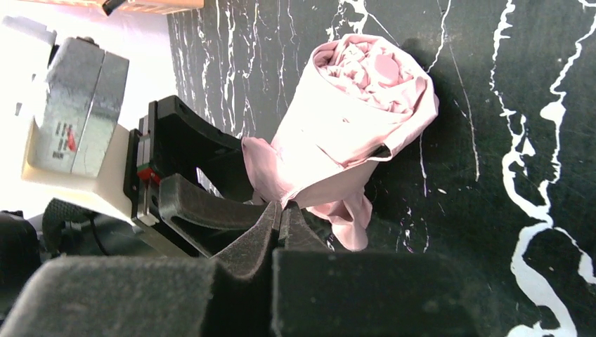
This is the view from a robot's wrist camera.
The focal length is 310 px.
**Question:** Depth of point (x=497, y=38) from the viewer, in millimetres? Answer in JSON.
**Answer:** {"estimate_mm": 121}

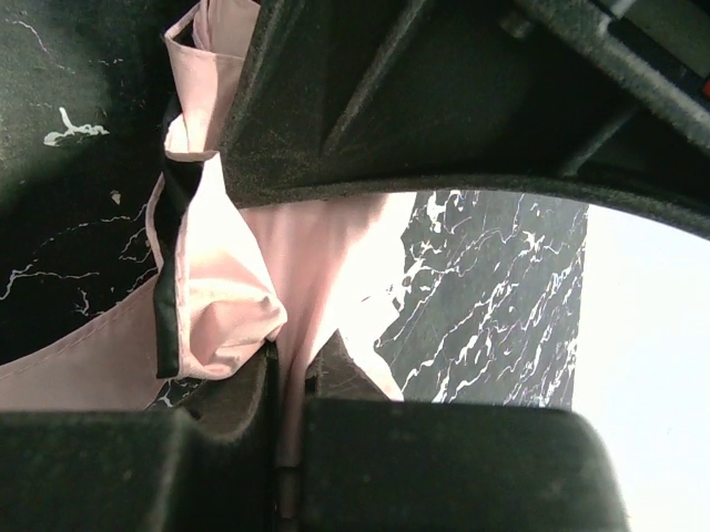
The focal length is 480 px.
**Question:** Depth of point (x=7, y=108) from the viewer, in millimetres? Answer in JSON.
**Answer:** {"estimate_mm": 104}

